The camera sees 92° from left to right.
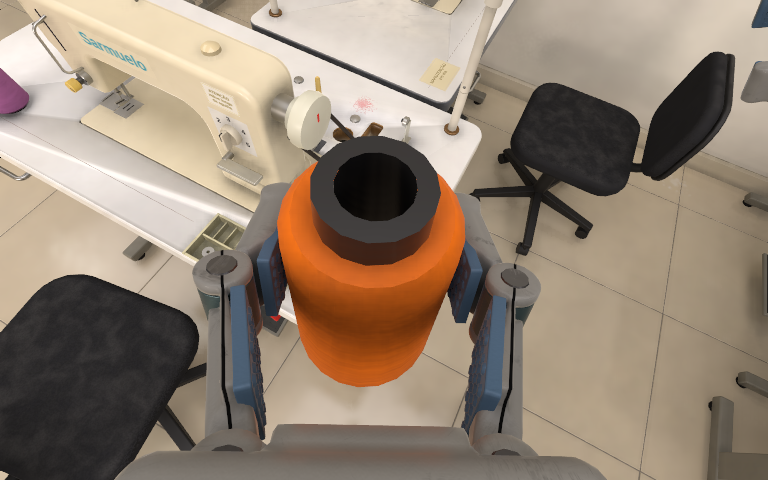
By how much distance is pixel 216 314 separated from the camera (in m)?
0.095

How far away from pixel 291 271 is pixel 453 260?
0.135 feet

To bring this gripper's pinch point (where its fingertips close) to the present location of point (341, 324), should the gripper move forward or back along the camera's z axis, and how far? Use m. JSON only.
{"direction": "back", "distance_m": 0.036}

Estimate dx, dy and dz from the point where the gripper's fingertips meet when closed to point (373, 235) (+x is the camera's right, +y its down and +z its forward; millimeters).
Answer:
(3, 2, -56)

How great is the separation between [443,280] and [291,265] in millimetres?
38

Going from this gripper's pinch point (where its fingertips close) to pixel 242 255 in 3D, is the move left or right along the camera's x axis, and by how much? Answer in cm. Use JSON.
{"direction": "left", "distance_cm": 3.4}

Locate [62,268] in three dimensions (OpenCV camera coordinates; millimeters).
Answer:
(-1198, 106, 1373)

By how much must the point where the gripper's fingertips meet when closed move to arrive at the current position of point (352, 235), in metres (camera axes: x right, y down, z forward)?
(-0.002, 0.002, -0.056)

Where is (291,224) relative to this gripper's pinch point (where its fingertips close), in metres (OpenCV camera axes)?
(-0.018, -0.001, -0.043)

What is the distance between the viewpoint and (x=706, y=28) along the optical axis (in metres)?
1.422

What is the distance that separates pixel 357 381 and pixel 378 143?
110 mm

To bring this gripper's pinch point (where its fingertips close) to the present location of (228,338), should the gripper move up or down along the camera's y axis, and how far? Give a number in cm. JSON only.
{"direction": "down", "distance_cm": 2.4}

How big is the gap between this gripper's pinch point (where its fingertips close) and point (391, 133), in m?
0.696

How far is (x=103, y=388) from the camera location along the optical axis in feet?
2.591

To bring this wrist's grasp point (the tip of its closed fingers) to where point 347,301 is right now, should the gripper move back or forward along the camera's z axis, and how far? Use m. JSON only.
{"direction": "back", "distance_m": 0.048}

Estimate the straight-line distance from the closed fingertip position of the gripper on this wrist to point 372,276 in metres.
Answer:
0.050

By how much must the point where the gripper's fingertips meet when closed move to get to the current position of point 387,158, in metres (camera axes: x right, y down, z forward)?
(0.006, -0.018, -0.044)

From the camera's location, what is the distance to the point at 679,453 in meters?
1.241

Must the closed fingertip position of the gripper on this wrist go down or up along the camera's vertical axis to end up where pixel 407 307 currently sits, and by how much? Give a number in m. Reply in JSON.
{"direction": "down", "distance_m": 0.019}

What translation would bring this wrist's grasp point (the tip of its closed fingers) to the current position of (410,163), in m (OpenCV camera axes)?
(0.011, -0.016, -0.046)
